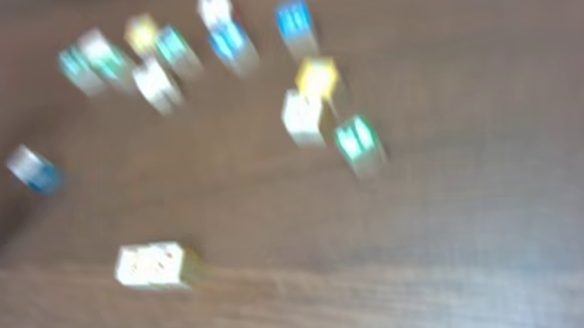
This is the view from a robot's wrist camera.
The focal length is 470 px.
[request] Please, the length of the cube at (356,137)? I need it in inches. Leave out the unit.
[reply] 1.9
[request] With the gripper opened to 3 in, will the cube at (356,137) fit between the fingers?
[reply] yes
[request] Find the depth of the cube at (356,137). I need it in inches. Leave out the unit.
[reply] 15.0
